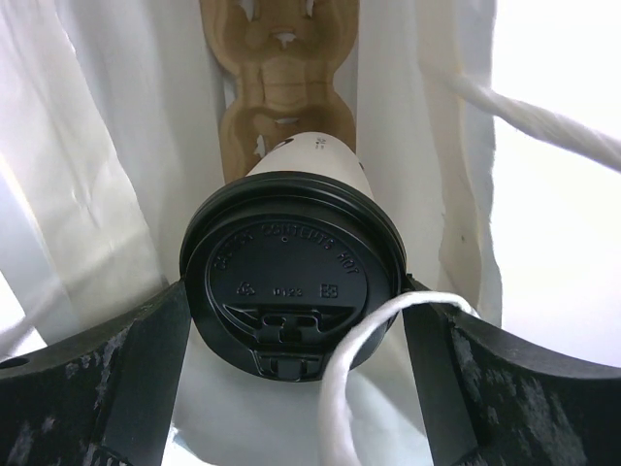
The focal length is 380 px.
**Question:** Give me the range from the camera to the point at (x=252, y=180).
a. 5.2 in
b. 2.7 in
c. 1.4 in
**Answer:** a

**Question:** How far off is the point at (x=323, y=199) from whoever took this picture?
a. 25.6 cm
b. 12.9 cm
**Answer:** b

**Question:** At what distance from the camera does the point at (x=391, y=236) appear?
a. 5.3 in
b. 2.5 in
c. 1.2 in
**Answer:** a

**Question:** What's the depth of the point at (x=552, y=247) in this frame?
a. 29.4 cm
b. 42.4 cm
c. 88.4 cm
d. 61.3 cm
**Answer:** a

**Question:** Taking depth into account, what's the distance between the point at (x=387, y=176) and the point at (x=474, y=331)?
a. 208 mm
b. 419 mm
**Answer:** a

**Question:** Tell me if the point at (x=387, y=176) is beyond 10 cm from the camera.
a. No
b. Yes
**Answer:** b

